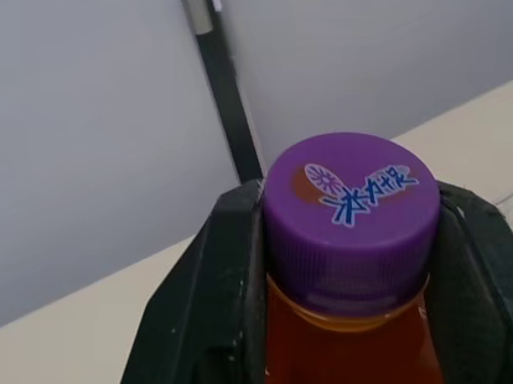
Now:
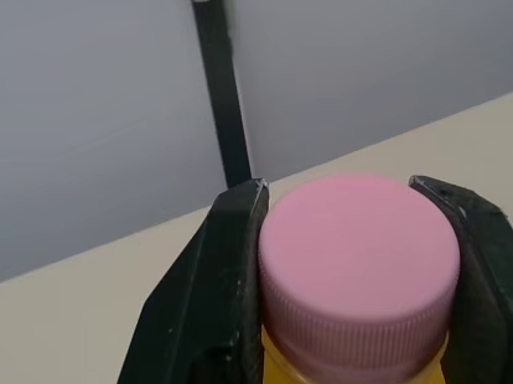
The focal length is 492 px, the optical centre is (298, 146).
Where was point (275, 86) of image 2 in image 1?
[281, 101]
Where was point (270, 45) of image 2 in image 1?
[272, 64]
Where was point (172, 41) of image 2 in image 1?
[180, 71]
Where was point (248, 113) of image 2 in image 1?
[259, 129]
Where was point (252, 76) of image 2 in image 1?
[258, 94]
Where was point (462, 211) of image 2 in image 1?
on the gripper
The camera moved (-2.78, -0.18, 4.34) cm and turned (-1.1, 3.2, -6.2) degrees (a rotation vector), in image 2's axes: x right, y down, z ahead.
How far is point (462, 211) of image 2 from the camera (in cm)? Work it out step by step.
Same point in image 1: it moves with the camera, so can't triangulate
Depth by eye ≈ 7.9 cm
